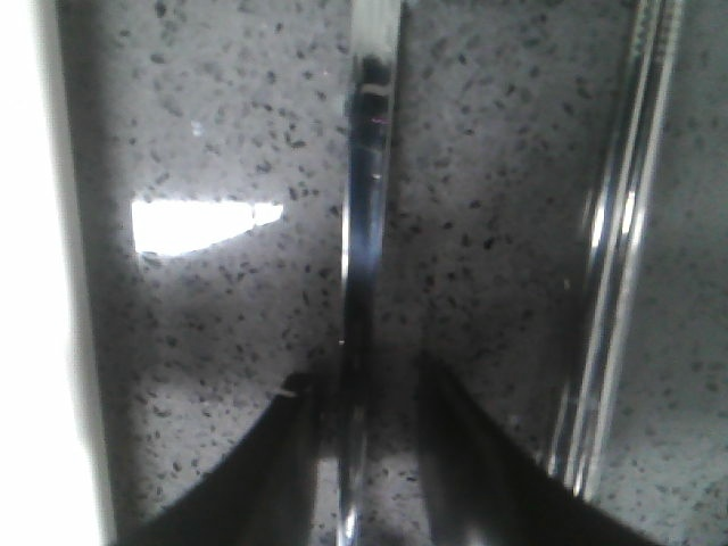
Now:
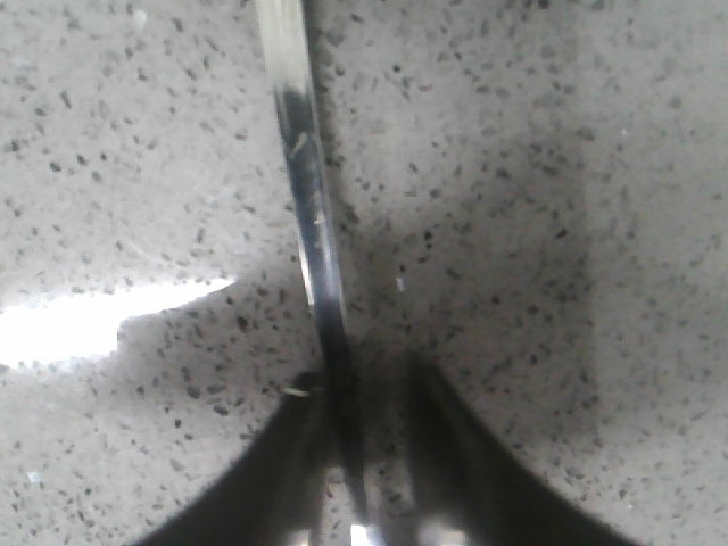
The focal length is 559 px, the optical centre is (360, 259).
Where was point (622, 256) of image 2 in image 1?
out of view
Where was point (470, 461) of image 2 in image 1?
on the gripper
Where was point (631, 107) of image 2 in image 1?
out of view
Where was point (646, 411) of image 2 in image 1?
out of view
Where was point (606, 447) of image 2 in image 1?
out of view
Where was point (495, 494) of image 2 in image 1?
on the gripper
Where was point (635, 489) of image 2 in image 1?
out of view
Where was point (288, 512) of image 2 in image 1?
on the gripper
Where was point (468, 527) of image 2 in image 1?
on the gripper
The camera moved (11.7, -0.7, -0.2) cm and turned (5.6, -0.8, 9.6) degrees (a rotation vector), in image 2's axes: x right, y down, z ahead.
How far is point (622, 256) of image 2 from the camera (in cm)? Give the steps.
Match in image 1: out of view, so can't triangulate
Depth by eye: about 12.2 cm
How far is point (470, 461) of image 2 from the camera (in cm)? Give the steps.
Match in image 1: it moves with the camera, so can't triangulate
Depth by eye: about 7.9 cm
